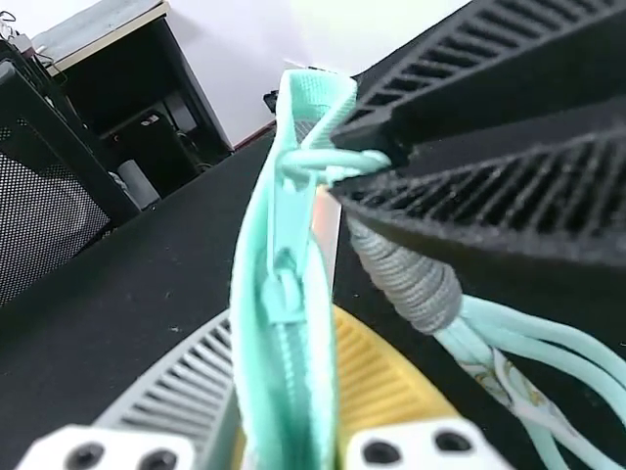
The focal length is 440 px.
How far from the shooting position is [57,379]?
1.158ft

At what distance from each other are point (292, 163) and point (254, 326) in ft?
0.118

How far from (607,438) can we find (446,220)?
21.0 centimetres

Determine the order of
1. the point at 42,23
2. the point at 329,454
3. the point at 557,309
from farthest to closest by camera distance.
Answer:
the point at 42,23
the point at 557,309
the point at 329,454

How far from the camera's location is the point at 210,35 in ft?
5.163

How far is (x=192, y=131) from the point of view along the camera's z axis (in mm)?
1653

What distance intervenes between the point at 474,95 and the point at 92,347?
0.365 m

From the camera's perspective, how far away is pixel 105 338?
363mm

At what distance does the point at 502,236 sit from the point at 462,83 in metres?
0.033

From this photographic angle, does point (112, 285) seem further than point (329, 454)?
Yes

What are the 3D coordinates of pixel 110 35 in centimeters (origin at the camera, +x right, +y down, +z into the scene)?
(-54.9, -55.0, 127.2)

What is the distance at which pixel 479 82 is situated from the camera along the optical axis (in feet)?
0.268

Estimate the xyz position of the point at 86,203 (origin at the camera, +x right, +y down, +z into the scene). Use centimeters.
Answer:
(-31.5, -3.8, 65.1)

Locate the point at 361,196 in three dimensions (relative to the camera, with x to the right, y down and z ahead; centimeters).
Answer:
(1.2, -0.7, 9.0)

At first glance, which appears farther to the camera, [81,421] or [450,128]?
[81,421]

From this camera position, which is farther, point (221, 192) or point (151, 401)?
point (221, 192)

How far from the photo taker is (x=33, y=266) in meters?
0.620

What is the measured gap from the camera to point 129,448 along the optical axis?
71 mm

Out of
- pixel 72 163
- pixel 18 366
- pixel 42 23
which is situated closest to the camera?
pixel 18 366

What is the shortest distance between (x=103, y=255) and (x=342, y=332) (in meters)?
0.394

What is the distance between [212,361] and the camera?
0.305ft

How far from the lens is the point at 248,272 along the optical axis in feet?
0.279

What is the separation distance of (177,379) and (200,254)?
1.012ft
